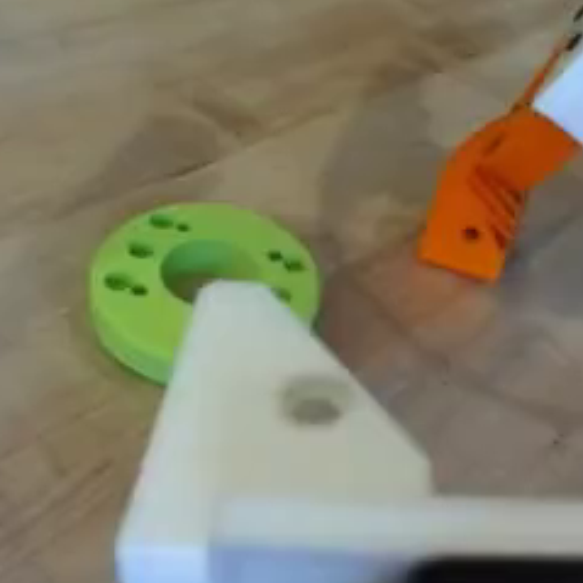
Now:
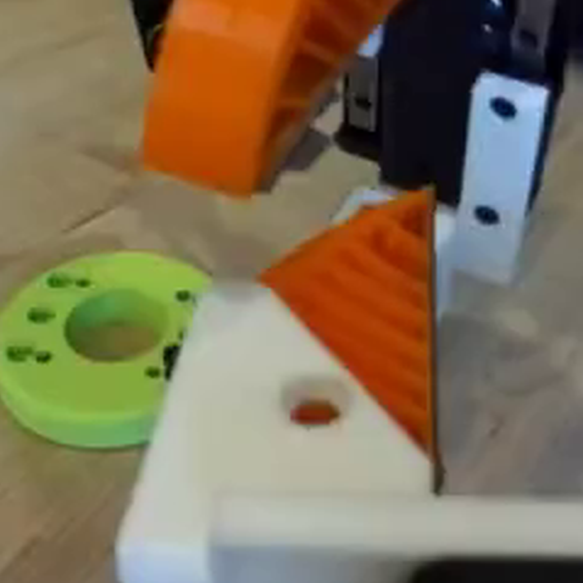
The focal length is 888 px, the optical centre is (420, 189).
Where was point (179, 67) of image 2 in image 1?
moved
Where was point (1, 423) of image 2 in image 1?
[90, 345]
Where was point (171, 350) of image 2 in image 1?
hidden
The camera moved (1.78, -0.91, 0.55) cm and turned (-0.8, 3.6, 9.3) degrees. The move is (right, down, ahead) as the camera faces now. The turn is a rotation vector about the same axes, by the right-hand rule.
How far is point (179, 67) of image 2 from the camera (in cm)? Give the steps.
Same point in image 1: it moved, so can't triangulate
Depth ~ 12.9 cm
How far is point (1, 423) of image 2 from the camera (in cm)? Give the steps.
Same point in image 1: (90, 345)
Lens distortion: small
Without the rotation = (90, 345) rotated by (0.8, -3.6, -9.3) degrees = (56, 393)
Disparity in x = 56 - 1 = 55 px
Pixels from centre = 56 - 420 = -364 px
Depth = (focal length * move right - pixels from centre * move ahead) / disparity = (888 * 1.78 - (-364) * 0.55) / 55 = (1580.64 - (-200.2)) / 55 = 1780.84 / 55 = 32.4 cm
